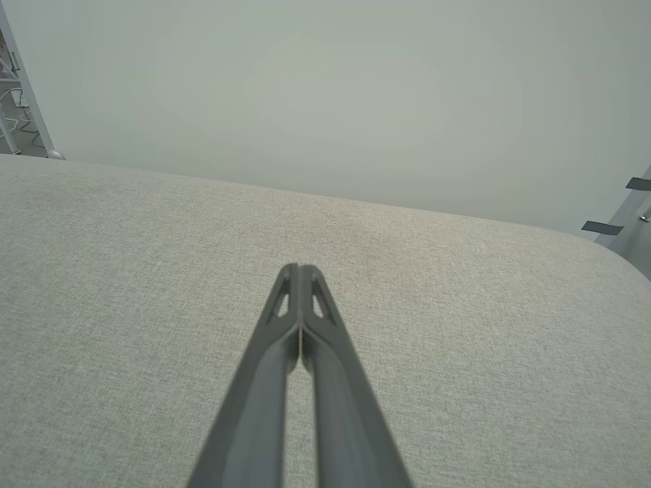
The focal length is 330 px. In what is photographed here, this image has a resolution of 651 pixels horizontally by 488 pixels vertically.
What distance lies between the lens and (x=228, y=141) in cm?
64.9

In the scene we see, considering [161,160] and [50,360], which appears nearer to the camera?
[50,360]

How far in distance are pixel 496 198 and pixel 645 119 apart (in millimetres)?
231

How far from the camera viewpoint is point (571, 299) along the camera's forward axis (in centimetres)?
35.3

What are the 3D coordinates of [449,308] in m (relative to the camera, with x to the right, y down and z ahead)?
(0.110, 0.057, 0.312)

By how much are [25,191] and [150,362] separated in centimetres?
32.2

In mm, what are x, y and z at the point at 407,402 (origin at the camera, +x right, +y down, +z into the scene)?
(55, 108, 234)

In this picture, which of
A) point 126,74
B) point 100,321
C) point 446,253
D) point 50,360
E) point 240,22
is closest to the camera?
point 50,360

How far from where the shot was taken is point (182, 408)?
206 mm

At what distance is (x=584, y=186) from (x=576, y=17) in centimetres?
27.2

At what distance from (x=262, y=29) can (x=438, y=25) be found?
0.878 feet

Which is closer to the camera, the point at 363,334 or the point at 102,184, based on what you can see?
the point at 363,334

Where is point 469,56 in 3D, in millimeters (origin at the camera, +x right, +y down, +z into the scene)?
(213, -279, 514)

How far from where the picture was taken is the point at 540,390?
261 mm

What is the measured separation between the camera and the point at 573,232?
2.192 feet

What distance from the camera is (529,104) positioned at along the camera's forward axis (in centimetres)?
54.4

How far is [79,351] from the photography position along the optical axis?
0.22 m

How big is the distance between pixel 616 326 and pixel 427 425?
237 mm

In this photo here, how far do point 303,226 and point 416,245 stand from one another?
5.05 inches

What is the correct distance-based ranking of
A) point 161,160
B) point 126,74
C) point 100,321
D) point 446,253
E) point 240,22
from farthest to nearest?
point 161,160, point 126,74, point 240,22, point 446,253, point 100,321

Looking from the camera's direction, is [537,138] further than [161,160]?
No

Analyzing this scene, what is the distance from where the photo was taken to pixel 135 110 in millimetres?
638

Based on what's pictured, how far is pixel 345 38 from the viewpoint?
519 millimetres
